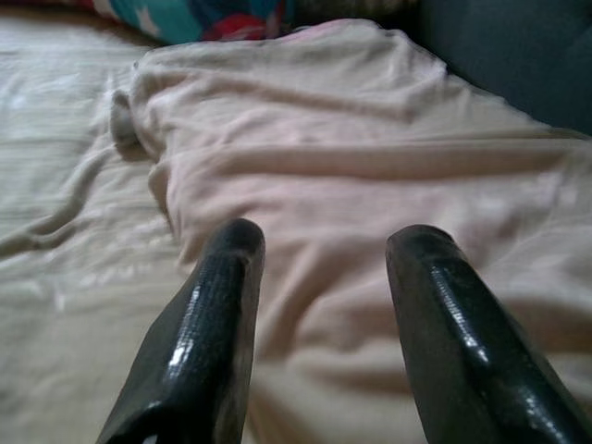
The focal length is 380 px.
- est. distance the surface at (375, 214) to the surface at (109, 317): 24 centimetres.
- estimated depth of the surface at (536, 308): 20 centimetres.
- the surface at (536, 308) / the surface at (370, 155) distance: 16 centimetres.
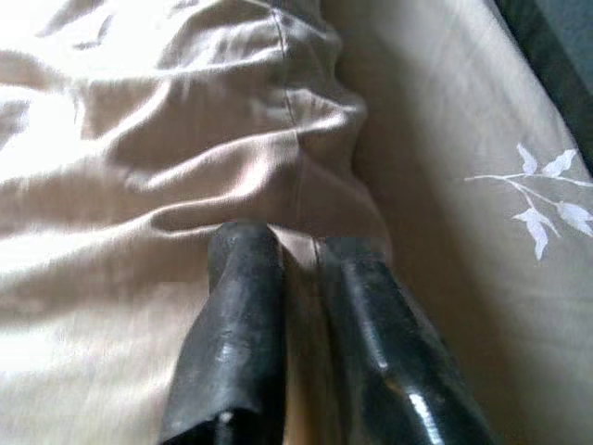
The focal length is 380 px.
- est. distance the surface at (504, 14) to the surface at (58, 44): 30 centimetres.
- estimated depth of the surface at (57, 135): 13 centimetres.
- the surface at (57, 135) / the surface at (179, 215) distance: 6 centimetres.
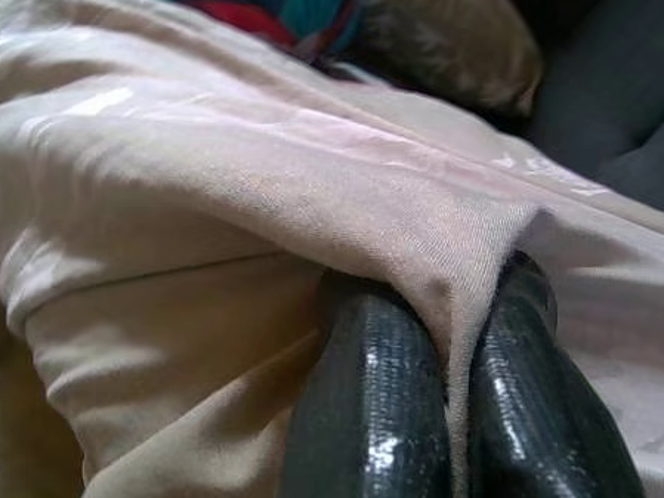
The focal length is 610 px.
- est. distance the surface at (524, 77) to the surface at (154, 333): 81 centimetres.
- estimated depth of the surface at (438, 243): 7 centimetres.
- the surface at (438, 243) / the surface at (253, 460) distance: 5 centimetres.
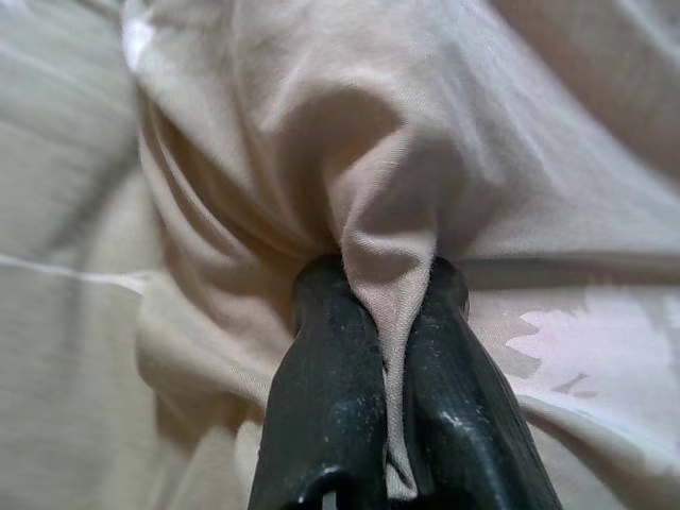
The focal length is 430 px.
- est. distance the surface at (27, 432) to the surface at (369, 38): 14 centimetres.
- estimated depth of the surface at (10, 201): 14 centimetres.
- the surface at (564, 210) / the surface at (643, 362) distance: 4 centimetres.
